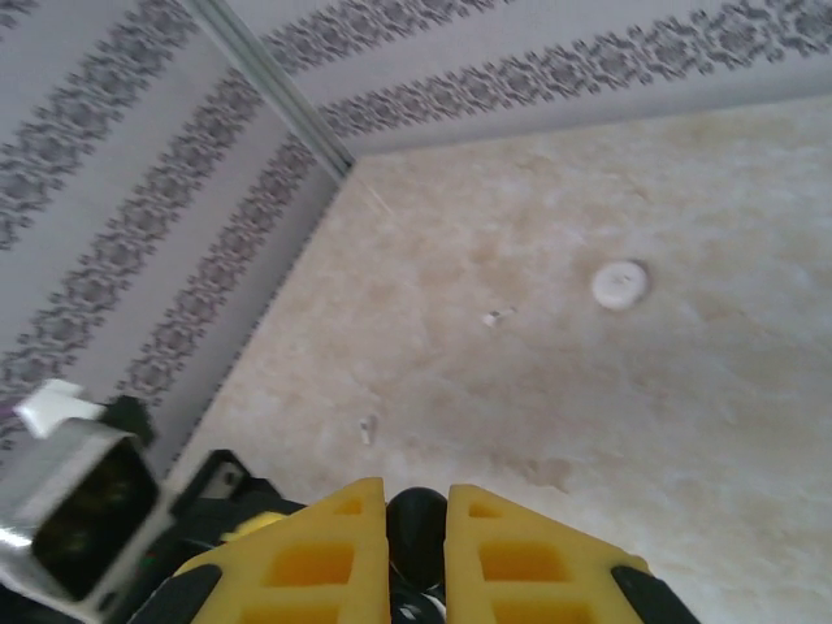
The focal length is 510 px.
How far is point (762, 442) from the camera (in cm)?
36.3
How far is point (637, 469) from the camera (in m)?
0.397
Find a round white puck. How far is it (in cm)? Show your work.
Position in the image: (619, 285)
Endpoints: (592, 286), (648, 286)
Span in pixels = 648 - 592 = 56 px
Real span ~ 5.0 cm
Distance = focal length * real span / span in pixels = 510 * 5.0 / 56 = 45.5 cm
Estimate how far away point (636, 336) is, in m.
0.457
